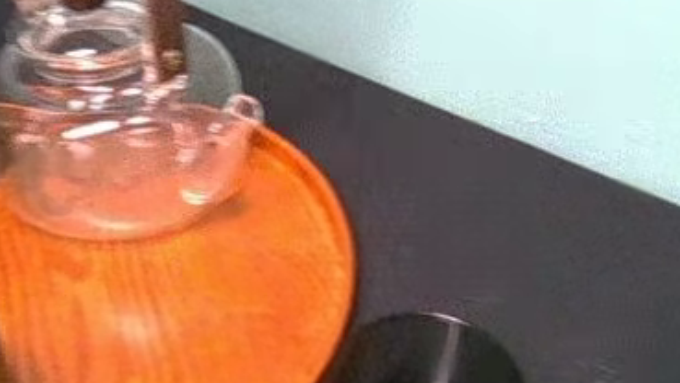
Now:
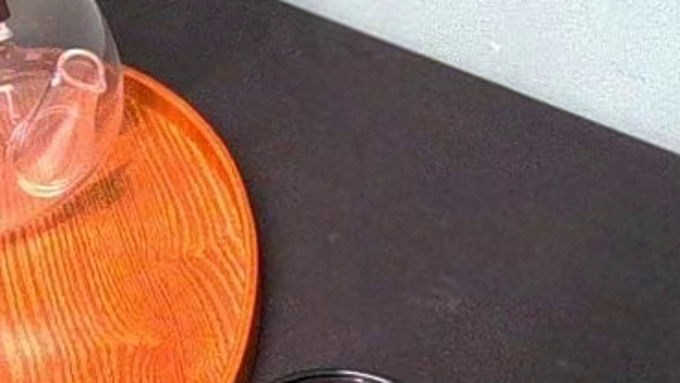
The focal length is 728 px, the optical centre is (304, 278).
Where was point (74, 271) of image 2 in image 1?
[208, 261]
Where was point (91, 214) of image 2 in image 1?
[219, 223]
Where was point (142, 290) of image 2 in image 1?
[261, 276]
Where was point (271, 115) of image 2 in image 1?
[353, 159]
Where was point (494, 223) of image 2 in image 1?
[527, 244]
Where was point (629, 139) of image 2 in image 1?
[633, 189]
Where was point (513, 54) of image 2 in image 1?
[543, 122]
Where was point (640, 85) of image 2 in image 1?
[642, 148]
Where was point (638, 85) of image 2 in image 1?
[640, 148]
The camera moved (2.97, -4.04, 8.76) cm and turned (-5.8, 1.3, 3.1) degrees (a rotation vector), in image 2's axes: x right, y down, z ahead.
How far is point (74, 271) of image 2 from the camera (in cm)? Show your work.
Match in image 1: (208, 261)
Lens distortion: small
Without the rotation = (208, 261) rotated by (5.8, -1.3, -3.1) degrees = (188, 192)
Shift in x = 188 − 74 = 114 px
Pixels from centre = 188 − 304 = -116 px
Depth = (focal length × move right − pixels from centre × move ahead) ÷ shift = (728 × 2.97 − (-116) × 8.76) ÷ 114 = (2162.16 − (-1016.16)) ÷ 114 = 3178.32 ÷ 114 = 27.9 cm
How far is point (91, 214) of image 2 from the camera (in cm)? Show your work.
Match in image 1: (219, 223)
Lens distortion: small
Without the rotation = (219, 223) rotated by (5.8, -1.3, -3.1) degrees = (196, 153)
Shift in x = 196 − 91 = 105 px
Pixels from centre = 196 − 304 = -108 px
Depth = (focal length × move right − pixels from centre × move ahead) ÷ shift = (728 × 2.97 − (-108) × 8.76) ÷ 105 = (2162.16 − (-946.08)) ÷ 105 = 3108.24 ÷ 105 = 29.6 cm
